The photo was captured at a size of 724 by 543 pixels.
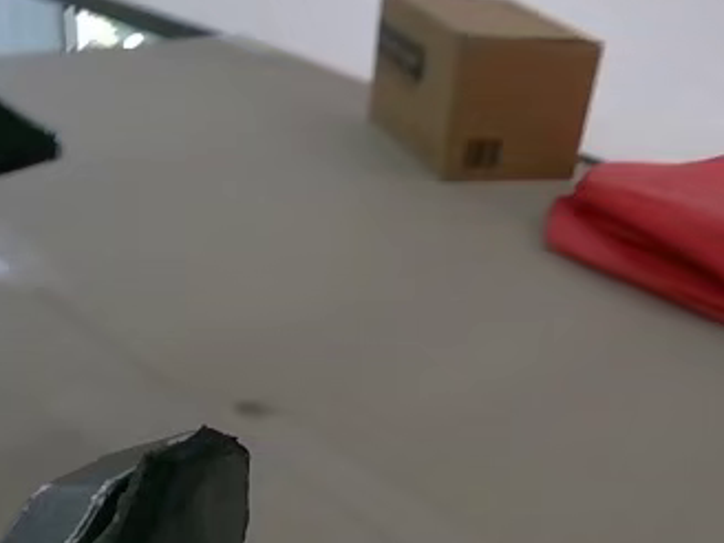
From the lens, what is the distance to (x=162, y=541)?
2.93 inches

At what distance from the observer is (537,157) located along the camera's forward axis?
1.912ft

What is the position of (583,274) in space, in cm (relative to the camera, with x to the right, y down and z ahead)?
(12.2, 0.2, 46.6)

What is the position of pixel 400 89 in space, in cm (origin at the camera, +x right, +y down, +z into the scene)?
(2.8, -12.6, 61.8)

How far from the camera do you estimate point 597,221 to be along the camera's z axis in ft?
1.582

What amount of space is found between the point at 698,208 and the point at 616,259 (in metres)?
0.053

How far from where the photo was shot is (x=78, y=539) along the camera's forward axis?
70mm

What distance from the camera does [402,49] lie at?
610mm

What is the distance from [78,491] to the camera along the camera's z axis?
0.254 feet

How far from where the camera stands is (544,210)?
543 millimetres

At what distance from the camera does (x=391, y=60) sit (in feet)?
2.073

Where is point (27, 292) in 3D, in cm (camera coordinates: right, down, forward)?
(-14.3, 1.0, 39.2)

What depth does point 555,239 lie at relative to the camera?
489mm
